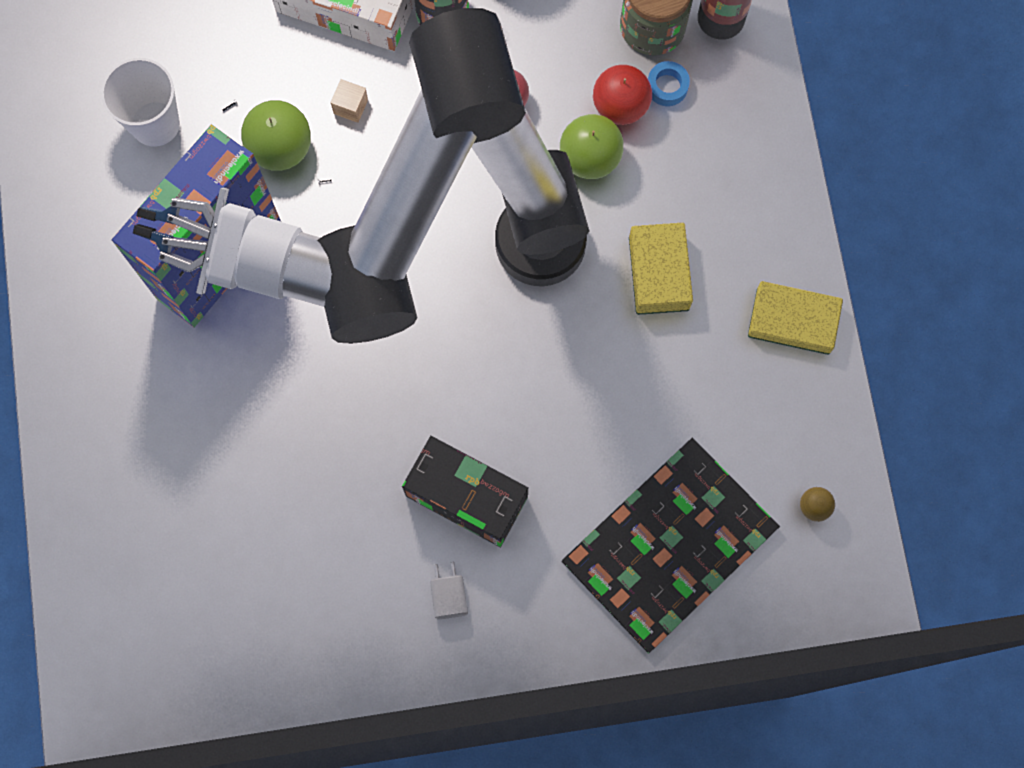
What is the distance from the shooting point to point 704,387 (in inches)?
71.31

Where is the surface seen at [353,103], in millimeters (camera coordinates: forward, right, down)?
(1859, -191, -338)

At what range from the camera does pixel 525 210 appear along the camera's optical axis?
5.380 feet

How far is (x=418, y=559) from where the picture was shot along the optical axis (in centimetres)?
176.3

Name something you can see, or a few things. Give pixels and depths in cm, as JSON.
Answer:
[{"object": "ball", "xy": [817, 504], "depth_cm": 173.9}, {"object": "sponge", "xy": [795, 317], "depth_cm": 180.4}]

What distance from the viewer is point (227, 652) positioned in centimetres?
173.7

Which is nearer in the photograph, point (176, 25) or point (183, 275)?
point (183, 275)

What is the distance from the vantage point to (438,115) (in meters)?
1.324

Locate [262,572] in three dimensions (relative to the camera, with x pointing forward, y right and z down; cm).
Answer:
(175.9, -28.4, 21.5)

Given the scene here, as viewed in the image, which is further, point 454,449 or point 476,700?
point 454,449

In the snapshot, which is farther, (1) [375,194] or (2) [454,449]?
(2) [454,449]

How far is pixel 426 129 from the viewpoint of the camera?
135.3 cm

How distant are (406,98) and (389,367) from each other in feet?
1.121

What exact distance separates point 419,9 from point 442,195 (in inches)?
21.72

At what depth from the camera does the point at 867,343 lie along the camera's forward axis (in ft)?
9.208

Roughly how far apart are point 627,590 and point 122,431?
0.613 metres

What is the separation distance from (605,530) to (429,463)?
21.7 cm

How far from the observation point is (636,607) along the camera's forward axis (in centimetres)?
173.6
